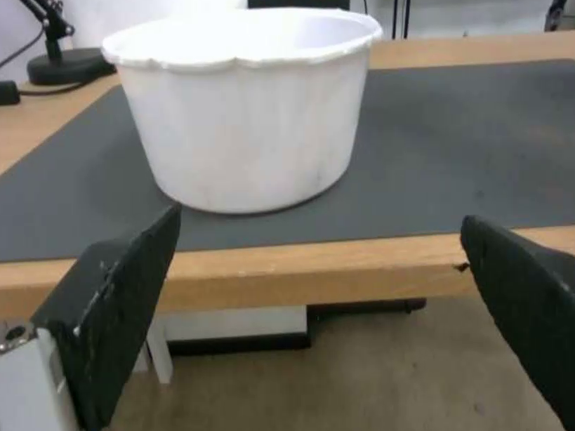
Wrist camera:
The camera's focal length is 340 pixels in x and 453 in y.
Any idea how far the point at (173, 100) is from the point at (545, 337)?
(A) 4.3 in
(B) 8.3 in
(B)
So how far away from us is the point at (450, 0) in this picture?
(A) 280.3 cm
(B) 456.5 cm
(A)
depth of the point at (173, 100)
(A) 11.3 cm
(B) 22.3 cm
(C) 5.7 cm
(B)
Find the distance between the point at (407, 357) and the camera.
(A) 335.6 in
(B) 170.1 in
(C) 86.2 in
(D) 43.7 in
(D)
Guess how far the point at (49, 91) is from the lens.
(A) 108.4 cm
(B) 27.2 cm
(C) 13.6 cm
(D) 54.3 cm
(D)
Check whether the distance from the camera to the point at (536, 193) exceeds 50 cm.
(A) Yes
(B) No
(B)
